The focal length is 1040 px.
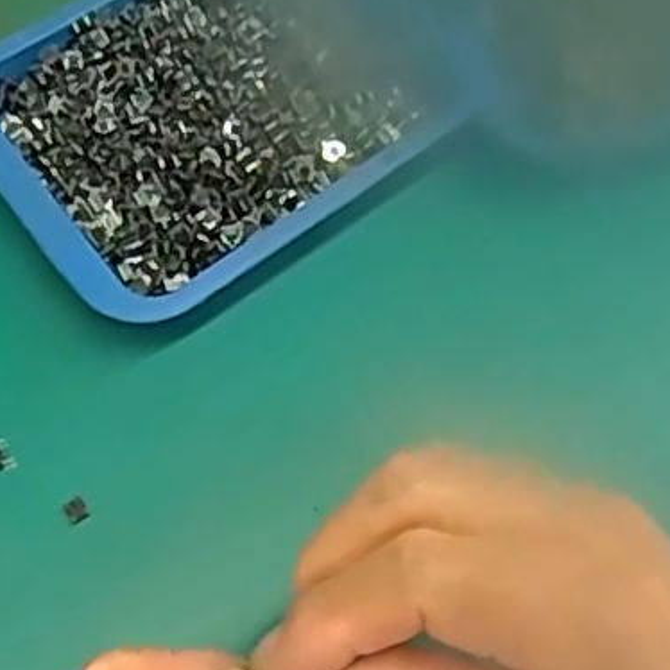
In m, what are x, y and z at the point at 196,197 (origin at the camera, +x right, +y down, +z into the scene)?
(-0.044, -0.043, 0.329)

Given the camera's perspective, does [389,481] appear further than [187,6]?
No

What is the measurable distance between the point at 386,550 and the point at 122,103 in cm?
20.0

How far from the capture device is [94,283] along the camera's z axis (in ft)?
1.036

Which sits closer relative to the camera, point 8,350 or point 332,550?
point 332,550

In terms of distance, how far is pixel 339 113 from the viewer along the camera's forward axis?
1.142ft

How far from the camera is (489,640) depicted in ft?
0.636

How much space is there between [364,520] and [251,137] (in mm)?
166

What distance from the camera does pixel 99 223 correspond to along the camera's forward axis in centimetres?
32.7

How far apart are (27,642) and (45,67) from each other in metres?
0.188

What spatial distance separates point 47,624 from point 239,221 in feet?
0.449

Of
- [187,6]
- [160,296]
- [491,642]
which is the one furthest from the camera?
[187,6]

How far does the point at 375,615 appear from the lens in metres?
0.196

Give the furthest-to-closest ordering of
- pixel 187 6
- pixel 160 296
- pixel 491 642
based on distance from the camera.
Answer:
pixel 187 6 → pixel 160 296 → pixel 491 642

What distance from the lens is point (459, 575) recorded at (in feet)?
0.640

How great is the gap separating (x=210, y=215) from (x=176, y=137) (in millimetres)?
29

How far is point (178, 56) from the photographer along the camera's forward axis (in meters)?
0.346

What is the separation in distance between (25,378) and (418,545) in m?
0.173

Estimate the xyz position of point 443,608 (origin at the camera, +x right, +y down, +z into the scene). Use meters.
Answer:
(0.020, 0.051, 0.193)

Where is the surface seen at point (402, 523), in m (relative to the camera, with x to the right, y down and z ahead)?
(0.013, 0.037, 0.206)

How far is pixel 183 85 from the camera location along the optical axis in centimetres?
34.2

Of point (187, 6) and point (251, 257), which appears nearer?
point (251, 257)

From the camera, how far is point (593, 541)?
0.658ft
